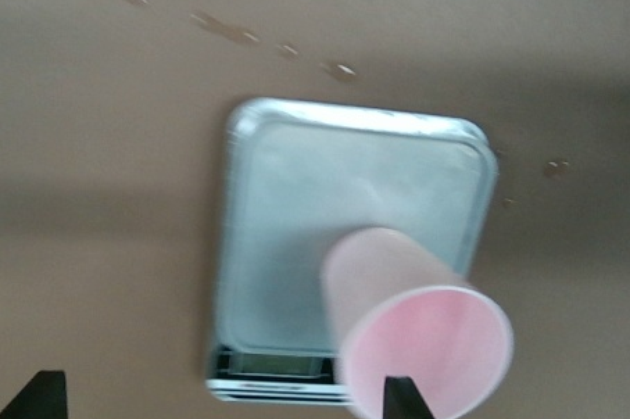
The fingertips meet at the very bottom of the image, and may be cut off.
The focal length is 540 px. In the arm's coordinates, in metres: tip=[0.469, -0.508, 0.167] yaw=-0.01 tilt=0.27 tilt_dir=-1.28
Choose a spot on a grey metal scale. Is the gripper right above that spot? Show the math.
Grey metal scale: at (269, 224)
Where the gripper would land: (219, 207)
Gap right in the picture ≈ 0.028 m
Gap up in the picture ≈ 0.003 m
Picture right, in the arm's axes = (cos(yaw), sin(yaw)) = (cos(-0.01), sin(-0.01)) = (1.000, -0.010)
Picture up, in the arm's axes = (-sin(yaw), cos(yaw)) = (0.010, 1.000)
Move = gap right · picture right + gap up · picture up = 0.028 · (1.000, -0.010) + 0.003 · (0.010, 1.000) = (0.028, 0.003) m
New position = tip + move = (0.469, -0.508) + (0.028, 0.003) = (0.497, -0.505) m
Distance to move = √(0.028² + 0.003²) = 0.028 m
Lined up (within 0.02 m)? 0.028 ≥ 0.02, so no
